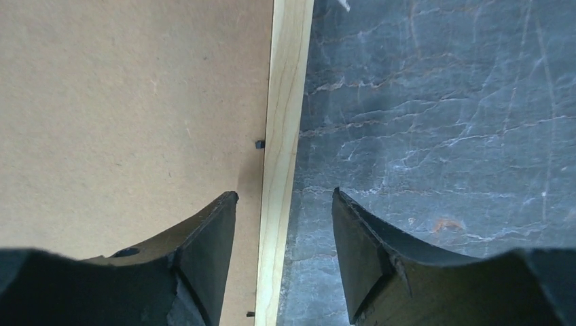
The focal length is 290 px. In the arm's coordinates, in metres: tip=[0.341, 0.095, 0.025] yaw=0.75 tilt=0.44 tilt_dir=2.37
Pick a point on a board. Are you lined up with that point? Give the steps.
Board: pixel (130, 102)
Going straight down, the gripper lands at: (283, 190)
Error right in the image ≈ -0.075 m
Error up in the image ≈ 0.046 m
Image right, in the arm's axes = (cos(yaw), sin(yaw)) = (cos(0.75), sin(0.75)) = (0.732, 0.682)
Image up, in the arm's axes = (-sin(yaw), cos(yaw)) = (-0.682, 0.732)
Move = error right × image right + error up × image up = -0.075 × (0.732, 0.682) + 0.046 × (-0.682, 0.732) = (-0.086, -0.017) m
New position = tip + move = (0.341, 0.095) + (-0.086, -0.017) = (0.255, 0.078) m
Distance to move = √((-0.086)² + (-0.017)²) = 0.088 m
Lined up (within 0.02 m)? 0.088 ≥ 0.02, so no
